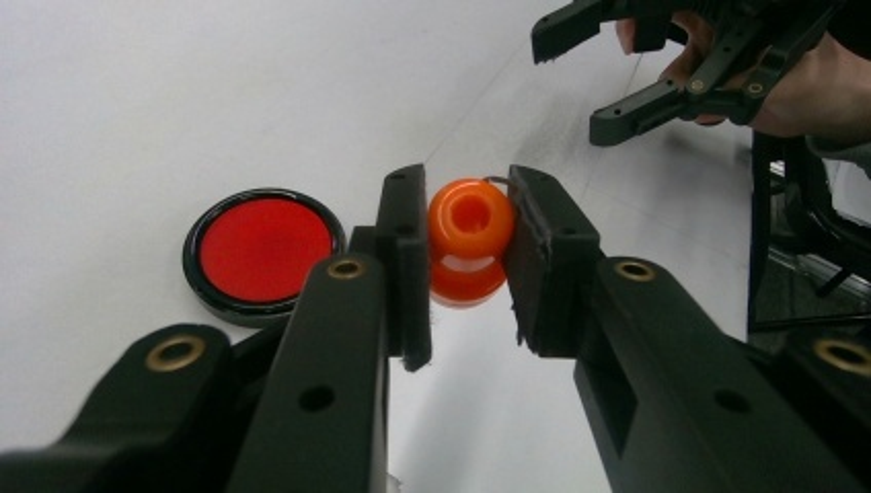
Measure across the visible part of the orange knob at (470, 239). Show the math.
Physical size ≈ 3.0 cm
Opposite edges: (470, 179), (470, 305)
Apparent size = 305 − 179 = 126 px
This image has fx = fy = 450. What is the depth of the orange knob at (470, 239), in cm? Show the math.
Distance = focal length × physical size ÷ apparent size = 450 × 3.0 ÷ 126 = 10.7 cm
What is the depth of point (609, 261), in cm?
8.0
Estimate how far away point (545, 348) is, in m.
0.089
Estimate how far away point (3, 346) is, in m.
0.165
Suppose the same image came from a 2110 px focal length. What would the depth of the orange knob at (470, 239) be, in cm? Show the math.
Distance = focal length × physical size ÷ apparent size = 2110 × 3.0 ÷ 126 = 50.2 cm
